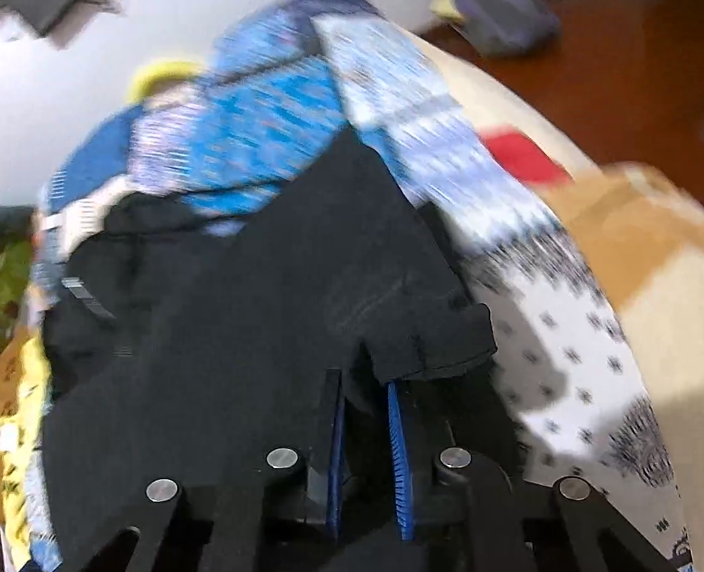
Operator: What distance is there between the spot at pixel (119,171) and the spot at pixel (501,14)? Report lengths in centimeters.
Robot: 115.3
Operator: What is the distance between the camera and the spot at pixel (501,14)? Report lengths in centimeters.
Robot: 93.2
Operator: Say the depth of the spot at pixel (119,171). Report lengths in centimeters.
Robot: 56.7
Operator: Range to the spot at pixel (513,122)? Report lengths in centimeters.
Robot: 38.7
